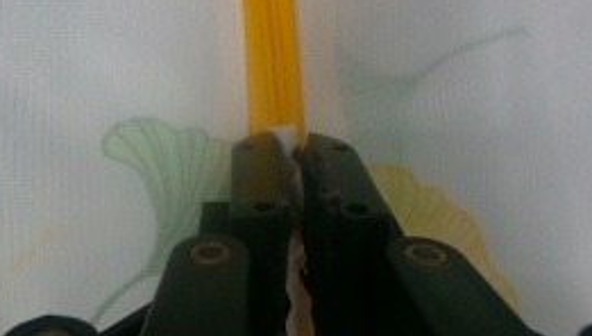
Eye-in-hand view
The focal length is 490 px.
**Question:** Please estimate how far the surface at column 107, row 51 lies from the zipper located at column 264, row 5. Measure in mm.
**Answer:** 35 mm.

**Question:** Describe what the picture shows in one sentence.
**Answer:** A black gripper is positioned at the end of a yellow-orange strip, above white fabric printed with pale green and yellow fan-shaped leaves.

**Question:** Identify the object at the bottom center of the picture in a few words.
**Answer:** black gripper jaws

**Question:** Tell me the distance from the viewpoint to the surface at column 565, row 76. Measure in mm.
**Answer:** 149 mm.

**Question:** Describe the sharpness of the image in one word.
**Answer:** Blurry

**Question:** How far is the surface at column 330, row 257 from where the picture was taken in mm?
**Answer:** 78 mm.

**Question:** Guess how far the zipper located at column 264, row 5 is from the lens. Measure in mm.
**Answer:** 105 mm.

